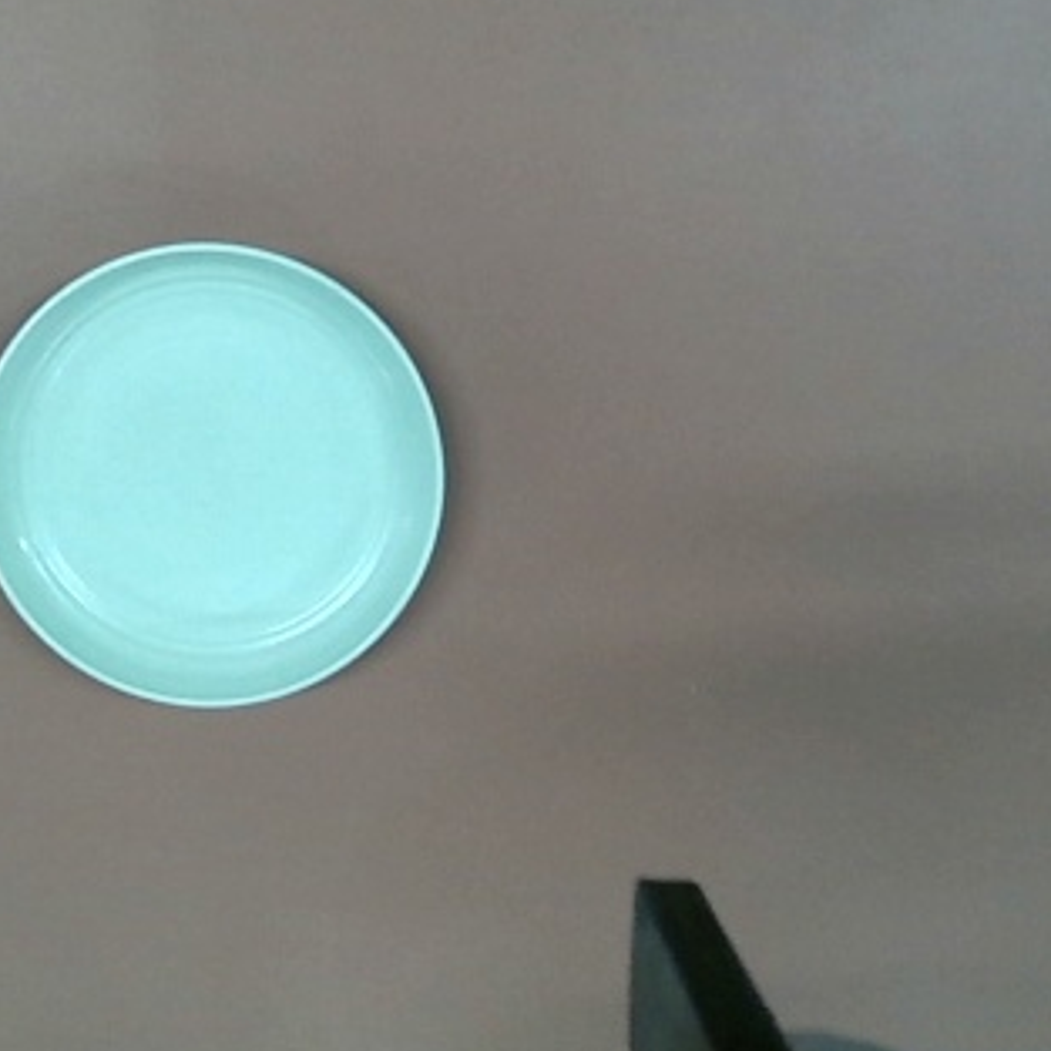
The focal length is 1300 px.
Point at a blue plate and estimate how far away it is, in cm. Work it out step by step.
Pixel: (209, 454)
Endpoints: (206, 246), (206, 706)
Apparent size = 706 - 246 = 460 px
Physical size ~ 19.8 cm
Distance = focal length * physical size / apparent size = 1300 * 19.8 / 460 = 56.0 cm
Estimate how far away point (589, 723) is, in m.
0.591
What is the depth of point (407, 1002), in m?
0.614
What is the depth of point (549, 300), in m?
0.560
